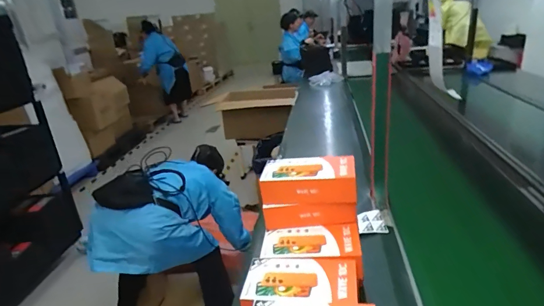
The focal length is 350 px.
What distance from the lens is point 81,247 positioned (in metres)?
2.109

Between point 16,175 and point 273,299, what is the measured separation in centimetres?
177.0

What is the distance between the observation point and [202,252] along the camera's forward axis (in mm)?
1410

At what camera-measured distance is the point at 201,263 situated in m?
1.721

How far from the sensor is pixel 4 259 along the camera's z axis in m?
1.779

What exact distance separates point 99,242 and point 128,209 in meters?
0.153

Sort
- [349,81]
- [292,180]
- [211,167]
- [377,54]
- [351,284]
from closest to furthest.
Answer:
[351,284] → [292,180] → [377,54] → [211,167] → [349,81]

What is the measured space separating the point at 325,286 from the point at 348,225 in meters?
0.174

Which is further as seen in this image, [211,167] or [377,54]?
[211,167]

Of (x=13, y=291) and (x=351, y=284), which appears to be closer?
(x=351, y=284)

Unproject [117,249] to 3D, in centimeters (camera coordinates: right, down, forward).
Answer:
(-53.6, 33.4, 122.1)

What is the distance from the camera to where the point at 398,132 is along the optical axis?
2039 mm

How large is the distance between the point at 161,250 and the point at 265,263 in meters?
0.732

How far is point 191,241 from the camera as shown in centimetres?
136.2

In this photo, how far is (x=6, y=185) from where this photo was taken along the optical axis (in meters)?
1.761

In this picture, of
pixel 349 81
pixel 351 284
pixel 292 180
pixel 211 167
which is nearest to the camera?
pixel 351 284

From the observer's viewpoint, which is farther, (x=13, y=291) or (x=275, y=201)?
(x=13, y=291)

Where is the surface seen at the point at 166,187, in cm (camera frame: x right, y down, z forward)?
(-39.4, 12.9, 131.3)

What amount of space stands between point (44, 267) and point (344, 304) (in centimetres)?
188.0

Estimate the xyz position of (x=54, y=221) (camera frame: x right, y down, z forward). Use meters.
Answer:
(-1.161, 0.368, 1.877)

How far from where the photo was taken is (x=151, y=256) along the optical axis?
4.024 feet

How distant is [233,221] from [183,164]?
1.157 feet

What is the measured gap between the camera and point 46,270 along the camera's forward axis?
1.839 meters
